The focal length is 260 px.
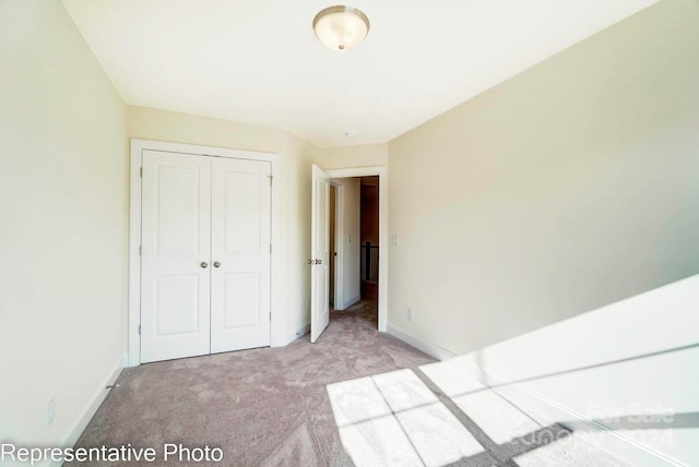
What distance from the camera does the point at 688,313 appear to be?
128 cm

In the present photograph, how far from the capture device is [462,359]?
94.7 inches

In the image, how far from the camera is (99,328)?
197 centimetres

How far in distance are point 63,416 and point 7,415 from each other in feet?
1.88

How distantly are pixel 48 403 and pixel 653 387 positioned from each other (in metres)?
3.11

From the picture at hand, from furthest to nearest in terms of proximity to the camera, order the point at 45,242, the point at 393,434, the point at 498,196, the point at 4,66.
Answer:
1. the point at 498,196
2. the point at 393,434
3. the point at 45,242
4. the point at 4,66

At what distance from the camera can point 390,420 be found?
1.77 meters

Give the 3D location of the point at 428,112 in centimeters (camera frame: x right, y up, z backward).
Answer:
(79, 120, -262)

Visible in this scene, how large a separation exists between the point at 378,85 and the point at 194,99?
1.65m

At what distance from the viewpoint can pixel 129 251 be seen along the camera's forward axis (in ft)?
8.21

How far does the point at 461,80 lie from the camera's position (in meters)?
2.04

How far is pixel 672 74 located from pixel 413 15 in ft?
4.40

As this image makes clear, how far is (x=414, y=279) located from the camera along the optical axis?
3.01 m

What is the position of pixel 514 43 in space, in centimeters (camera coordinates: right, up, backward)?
(103, 119, -165)

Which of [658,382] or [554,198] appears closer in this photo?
[658,382]

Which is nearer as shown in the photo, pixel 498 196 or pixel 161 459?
pixel 161 459

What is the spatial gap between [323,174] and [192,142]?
1453 millimetres

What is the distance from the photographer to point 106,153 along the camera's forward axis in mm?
2057

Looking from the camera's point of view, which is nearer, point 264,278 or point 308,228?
point 264,278

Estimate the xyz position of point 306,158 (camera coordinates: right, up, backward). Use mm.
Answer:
(-559, 970, -3416)

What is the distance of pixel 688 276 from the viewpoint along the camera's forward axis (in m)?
1.28

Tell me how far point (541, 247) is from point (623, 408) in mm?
975

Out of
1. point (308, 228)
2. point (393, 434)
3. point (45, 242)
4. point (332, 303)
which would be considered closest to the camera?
point (45, 242)
